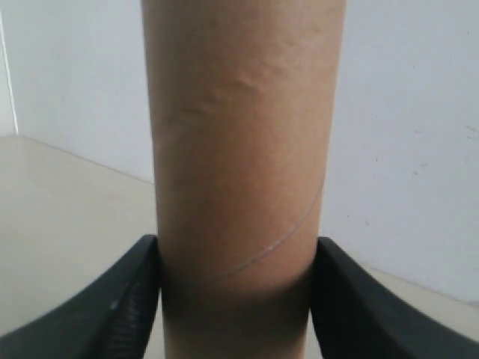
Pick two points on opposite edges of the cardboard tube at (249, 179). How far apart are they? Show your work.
True span ≈ 4.6 cm
Opposite edges: (156, 179), (322, 179)
Apparent span = 322 - 156 = 166 px
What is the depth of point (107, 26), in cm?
51.4
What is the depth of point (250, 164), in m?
0.086
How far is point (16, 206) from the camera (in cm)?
48.3
